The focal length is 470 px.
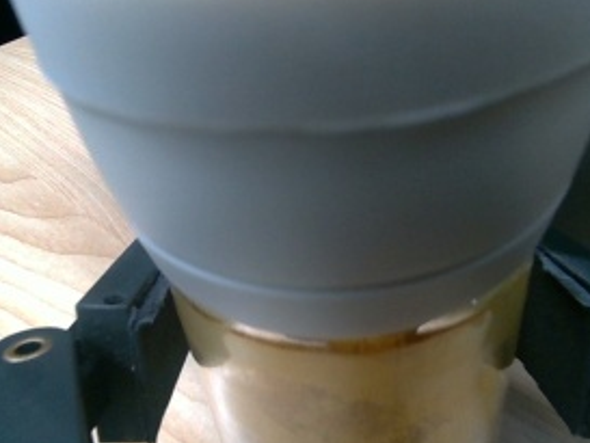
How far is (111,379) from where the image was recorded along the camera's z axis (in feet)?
0.229

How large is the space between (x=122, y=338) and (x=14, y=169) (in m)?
0.199

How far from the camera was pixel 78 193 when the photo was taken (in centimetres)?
20.7

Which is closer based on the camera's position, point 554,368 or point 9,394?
point 9,394

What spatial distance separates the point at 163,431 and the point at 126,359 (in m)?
0.072

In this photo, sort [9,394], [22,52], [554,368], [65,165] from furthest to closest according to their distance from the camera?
[22,52], [65,165], [554,368], [9,394]

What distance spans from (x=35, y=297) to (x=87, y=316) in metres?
0.119

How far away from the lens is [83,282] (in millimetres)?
170

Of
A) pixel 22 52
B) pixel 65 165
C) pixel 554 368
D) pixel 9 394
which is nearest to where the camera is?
pixel 9 394

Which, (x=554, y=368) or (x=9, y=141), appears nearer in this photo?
(x=554, y=368)

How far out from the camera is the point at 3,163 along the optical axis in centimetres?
23.3

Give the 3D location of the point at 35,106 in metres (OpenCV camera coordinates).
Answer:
(-0.150, -0.066, 0.271)

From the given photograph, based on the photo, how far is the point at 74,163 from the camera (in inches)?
8.86

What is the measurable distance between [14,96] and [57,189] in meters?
0.116

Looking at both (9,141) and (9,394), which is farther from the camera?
(9,141)

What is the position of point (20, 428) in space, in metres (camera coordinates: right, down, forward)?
(-0.030, 0.023, 0.052)

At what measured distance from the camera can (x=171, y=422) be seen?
131mm

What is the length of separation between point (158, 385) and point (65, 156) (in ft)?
0.621

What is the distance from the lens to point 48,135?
24.7 centimetres

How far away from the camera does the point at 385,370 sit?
64 mm

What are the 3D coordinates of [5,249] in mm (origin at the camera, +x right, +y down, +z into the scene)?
(-115, 11, 188)

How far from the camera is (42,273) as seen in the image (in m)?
0.177

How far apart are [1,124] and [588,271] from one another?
0.290 meters
